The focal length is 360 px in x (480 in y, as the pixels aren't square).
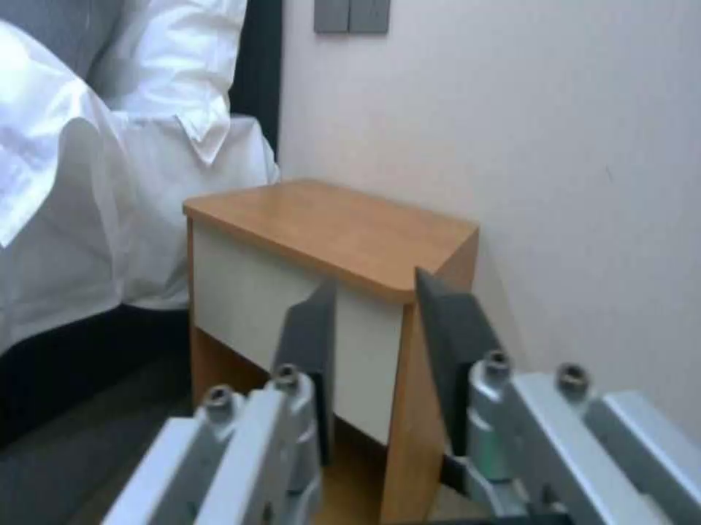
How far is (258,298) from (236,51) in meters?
0.436

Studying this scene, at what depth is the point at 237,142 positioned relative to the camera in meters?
0.739

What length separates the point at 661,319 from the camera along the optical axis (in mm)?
533

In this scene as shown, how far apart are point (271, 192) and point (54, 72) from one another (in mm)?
351

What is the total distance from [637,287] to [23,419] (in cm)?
91.5

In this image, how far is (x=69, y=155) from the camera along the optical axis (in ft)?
1.069

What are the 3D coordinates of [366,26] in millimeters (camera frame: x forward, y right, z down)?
(690, 30, -349)

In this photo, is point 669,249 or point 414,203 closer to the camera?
point 669,249

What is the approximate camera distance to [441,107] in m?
0.648

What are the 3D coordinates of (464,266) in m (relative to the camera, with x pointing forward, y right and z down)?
(0.579, 0.186, 0.003)

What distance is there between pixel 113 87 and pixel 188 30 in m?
0.158

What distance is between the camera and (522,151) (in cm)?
59.2

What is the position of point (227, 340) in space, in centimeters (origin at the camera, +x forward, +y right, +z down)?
(56.1, -19.5, 9.1)

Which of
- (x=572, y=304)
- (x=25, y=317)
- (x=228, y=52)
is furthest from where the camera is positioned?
(x=228, y=52)

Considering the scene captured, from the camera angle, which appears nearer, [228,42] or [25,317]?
[25,317]

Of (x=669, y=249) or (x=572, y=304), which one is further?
(x=572, y=304)

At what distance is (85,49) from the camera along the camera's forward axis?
1.896 ft

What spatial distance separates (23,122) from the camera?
32.3 cm

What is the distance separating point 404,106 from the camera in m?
0.683

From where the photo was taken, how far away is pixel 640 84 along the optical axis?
0.499m

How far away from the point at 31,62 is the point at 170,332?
416 millimetres

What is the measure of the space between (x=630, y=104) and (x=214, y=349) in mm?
727

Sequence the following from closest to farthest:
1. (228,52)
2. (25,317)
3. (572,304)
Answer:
(25,317) → (572,304) → (228,52)
